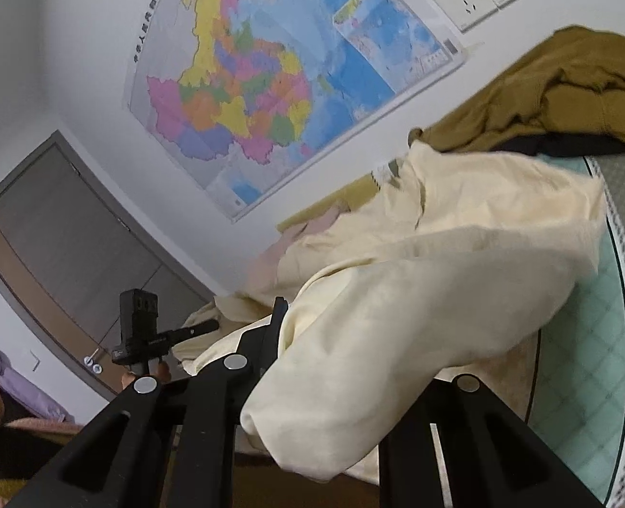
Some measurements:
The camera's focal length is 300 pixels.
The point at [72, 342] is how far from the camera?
116.0 centimetres
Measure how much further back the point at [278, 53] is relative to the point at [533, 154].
21.1 centimetres
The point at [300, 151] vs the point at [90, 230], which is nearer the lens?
the point at [300, 151]
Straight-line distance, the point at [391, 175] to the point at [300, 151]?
22.9 centimetres
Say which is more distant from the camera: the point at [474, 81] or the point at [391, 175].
the point at [391, 175]
